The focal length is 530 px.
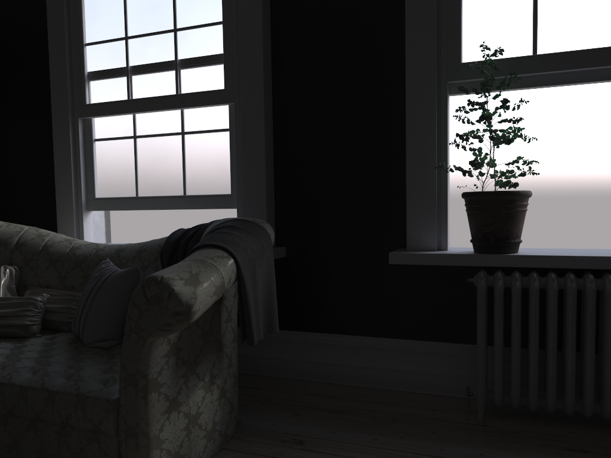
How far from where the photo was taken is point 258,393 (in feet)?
11.1

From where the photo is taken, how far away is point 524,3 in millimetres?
2934

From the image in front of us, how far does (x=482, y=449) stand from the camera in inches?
101

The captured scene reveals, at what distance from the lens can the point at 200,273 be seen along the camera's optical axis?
2.10m

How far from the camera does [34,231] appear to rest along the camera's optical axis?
12.3 feet

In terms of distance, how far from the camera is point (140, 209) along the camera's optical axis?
400 centimetres

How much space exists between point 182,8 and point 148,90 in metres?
0.62

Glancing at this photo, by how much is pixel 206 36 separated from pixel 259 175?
1060 mm

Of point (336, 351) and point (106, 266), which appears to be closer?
point (106, 266)

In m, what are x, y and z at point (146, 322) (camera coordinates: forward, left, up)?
(2.05, 0.62, -0.32)

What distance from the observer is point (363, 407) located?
10.3ft

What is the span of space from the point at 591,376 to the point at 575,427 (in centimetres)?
33

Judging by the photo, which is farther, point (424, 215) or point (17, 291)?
point (17, 291)

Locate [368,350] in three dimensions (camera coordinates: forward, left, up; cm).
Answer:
(346, -41, -73)

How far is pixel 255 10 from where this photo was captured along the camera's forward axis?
3460 millimetres

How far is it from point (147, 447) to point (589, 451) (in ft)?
6.67

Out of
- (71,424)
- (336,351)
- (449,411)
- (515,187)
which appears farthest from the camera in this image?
(336,351)

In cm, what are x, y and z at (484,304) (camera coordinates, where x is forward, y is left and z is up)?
(284, -96, -35)

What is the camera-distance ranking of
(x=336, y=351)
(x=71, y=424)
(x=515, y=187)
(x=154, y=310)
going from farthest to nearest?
(x=336, y=351), (x=515, y=187), (x=71, y=424), (x=154, y=310)

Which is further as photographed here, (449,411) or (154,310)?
(449,411)

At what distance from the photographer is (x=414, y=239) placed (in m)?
3.19

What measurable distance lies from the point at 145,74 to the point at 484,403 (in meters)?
3.16

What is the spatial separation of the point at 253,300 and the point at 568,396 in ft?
5.58
